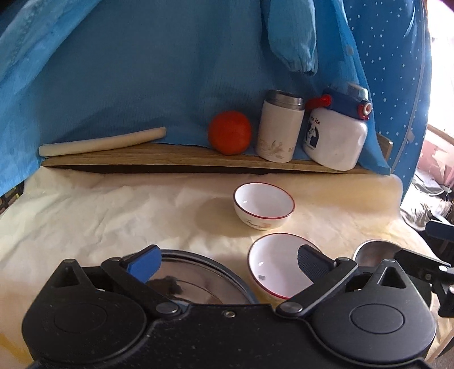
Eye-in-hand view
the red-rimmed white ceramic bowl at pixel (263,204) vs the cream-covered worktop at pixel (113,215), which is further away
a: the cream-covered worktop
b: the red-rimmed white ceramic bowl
b
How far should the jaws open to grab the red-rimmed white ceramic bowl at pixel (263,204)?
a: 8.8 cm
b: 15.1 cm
a
